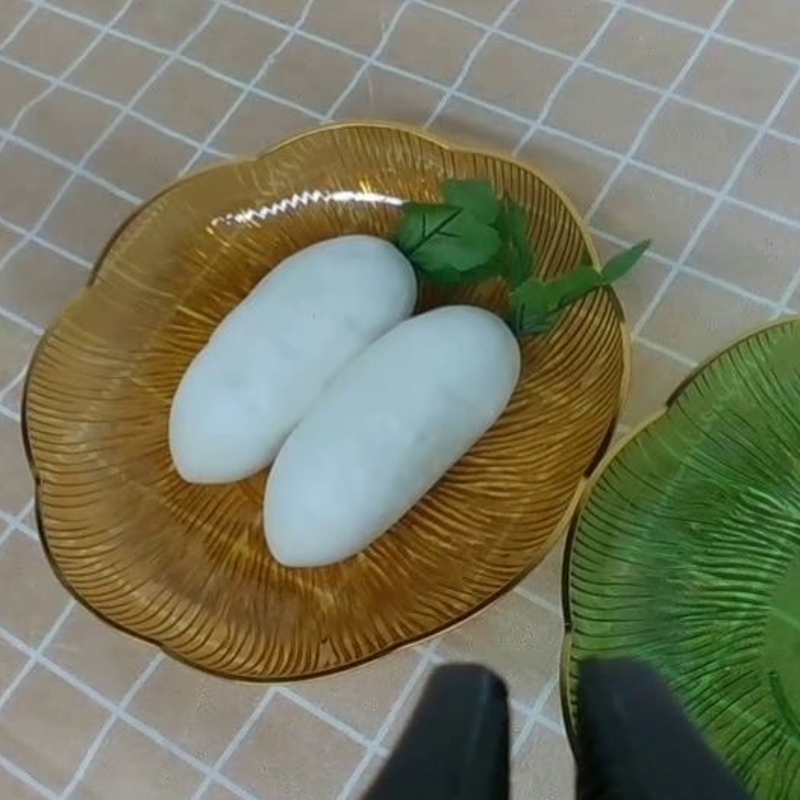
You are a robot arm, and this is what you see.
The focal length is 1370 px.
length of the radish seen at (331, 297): 4.8 inches
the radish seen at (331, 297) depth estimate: 20.5 inches
